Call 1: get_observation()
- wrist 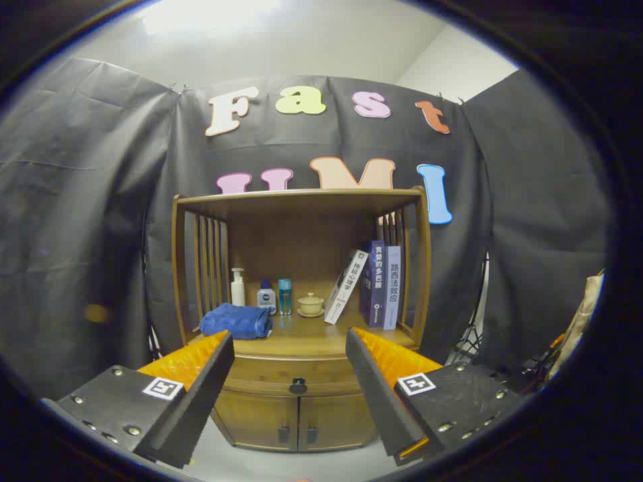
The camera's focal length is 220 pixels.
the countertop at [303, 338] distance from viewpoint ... 48.4 cm.
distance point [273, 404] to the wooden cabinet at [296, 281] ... 47.1 cm.
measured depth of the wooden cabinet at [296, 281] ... 74.4 cm.
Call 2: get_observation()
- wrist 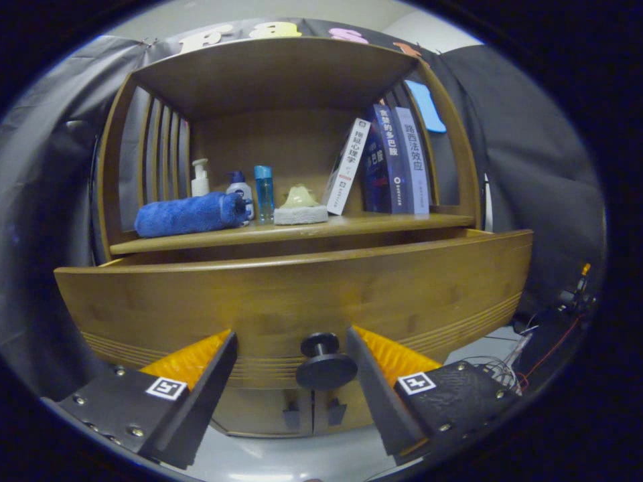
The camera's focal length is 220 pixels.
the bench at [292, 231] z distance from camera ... 23.1 cm.
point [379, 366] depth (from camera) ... 9.0 cm.
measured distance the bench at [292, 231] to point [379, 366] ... 17.5 cm.
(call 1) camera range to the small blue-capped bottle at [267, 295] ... 66.5 cm.
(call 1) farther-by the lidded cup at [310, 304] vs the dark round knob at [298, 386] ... 29.2 cm.
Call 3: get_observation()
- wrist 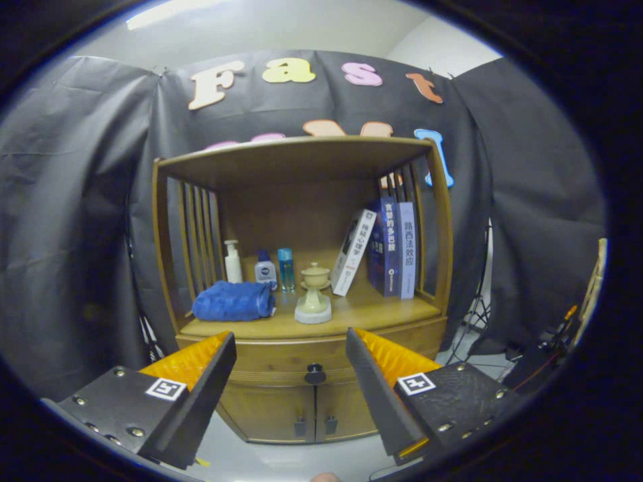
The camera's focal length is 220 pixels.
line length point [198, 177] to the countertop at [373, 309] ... 52.4 cm.
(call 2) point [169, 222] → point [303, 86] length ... 46.0 cm.
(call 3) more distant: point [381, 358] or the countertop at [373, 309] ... The countertop at [373, 309].
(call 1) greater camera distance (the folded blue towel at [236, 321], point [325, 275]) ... Point [325, 275].
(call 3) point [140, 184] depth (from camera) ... 56.5 cm.
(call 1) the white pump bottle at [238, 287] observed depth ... 64.4 cm.
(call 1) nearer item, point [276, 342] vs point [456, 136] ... Point [276, 342].
